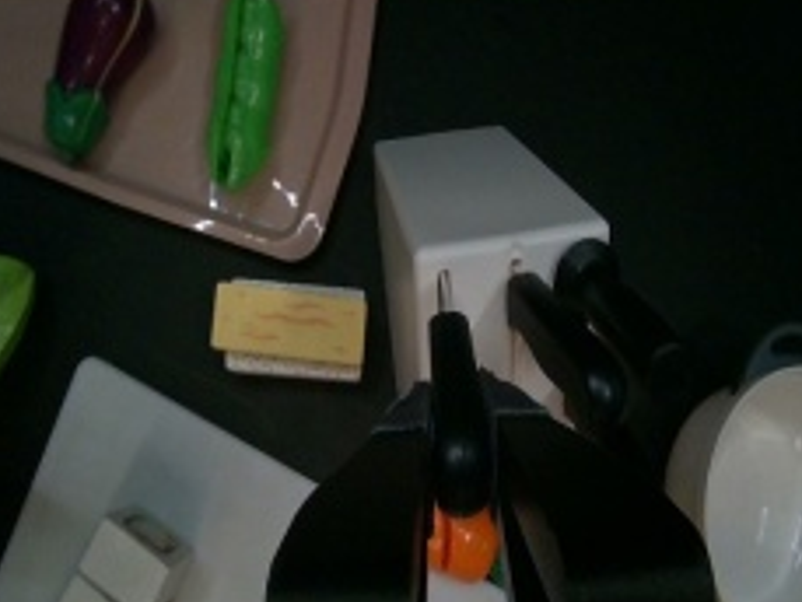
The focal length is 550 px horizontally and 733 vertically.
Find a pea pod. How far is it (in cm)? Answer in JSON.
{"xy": [239, 138], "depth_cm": 29.0}
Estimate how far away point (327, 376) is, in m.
0.294
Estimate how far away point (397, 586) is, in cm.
7.2
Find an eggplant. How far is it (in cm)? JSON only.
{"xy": [110, 19], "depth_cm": 28.0}
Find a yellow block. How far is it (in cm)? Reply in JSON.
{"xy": [250, 320], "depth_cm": 28.1}
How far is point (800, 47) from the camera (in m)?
0.353
